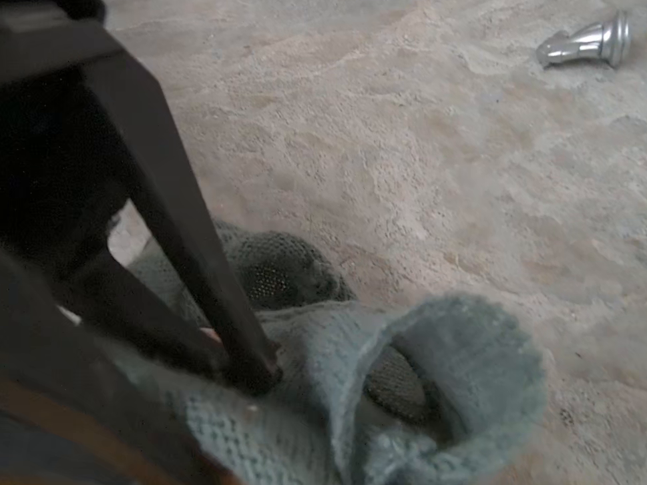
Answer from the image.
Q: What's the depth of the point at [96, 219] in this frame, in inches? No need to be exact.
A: 4 inches
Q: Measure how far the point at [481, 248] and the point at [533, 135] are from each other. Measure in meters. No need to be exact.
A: 0.09 meters
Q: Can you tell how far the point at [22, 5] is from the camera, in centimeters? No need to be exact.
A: 10 centimeters
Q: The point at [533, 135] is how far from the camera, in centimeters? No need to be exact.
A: 28 centimeters
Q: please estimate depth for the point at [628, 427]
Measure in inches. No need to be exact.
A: 7 inches
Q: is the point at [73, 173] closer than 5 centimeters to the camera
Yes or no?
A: No
